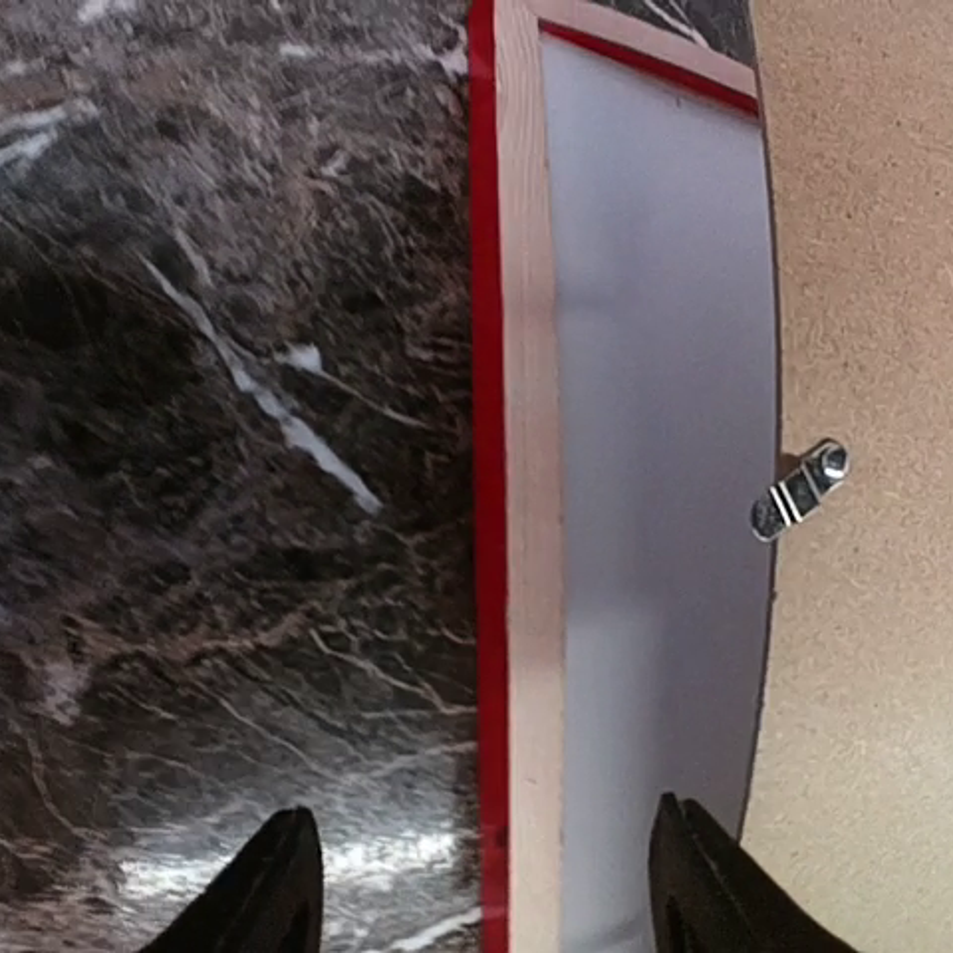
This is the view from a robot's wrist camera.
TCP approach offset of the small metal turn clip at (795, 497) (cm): 3.3
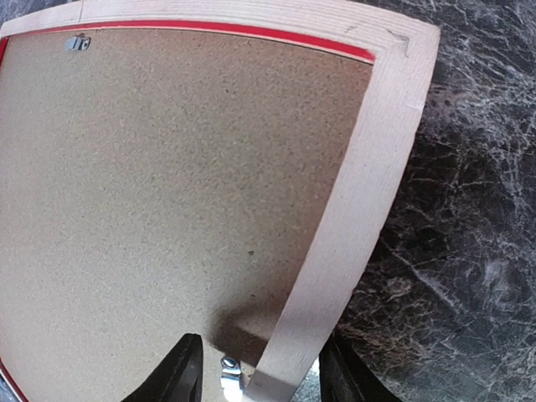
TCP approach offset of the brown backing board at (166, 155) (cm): 3.7
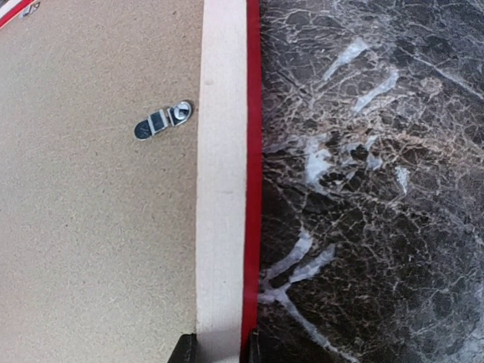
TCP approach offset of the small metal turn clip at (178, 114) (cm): 4.2
